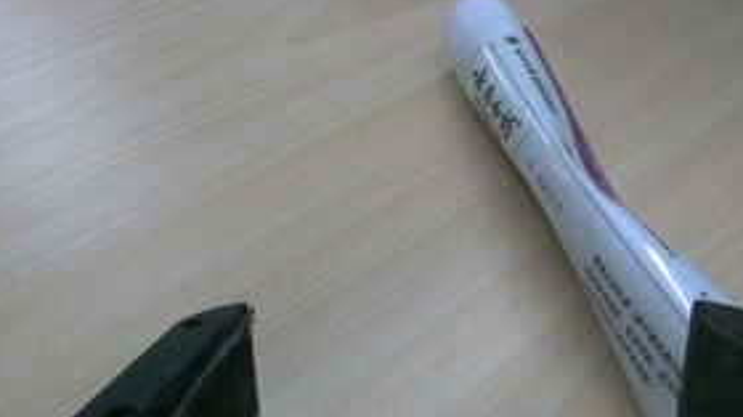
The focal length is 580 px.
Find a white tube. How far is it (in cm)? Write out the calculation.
Location: (646, 285)
Endpoints: (600, 319), (697, 269)
Size in the image = sqrt((697 - 600)**2 + (319 - 269)**2) = 109 px
Physical size ~ 2.5 cm
Distance = focal length * physical size / size in the image = 580 * 2.5 / 109 = 13.3 cm
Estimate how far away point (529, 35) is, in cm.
18.9
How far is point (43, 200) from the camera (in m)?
0.175
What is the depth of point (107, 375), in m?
0.143
